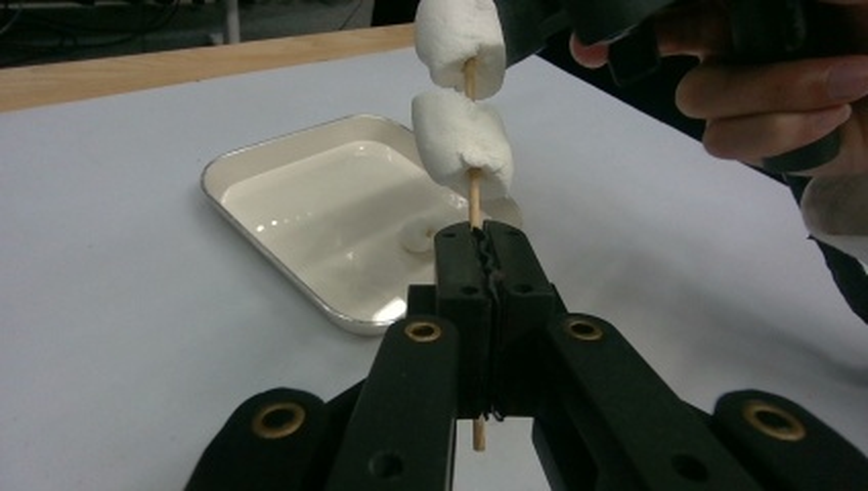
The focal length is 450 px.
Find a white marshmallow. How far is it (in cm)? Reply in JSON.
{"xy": [459, 35], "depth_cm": 14.0}
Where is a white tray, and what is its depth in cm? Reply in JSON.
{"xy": [320, 189], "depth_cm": 28.4}
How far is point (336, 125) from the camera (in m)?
0.31
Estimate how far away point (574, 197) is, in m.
0.35
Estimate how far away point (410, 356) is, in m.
0.07
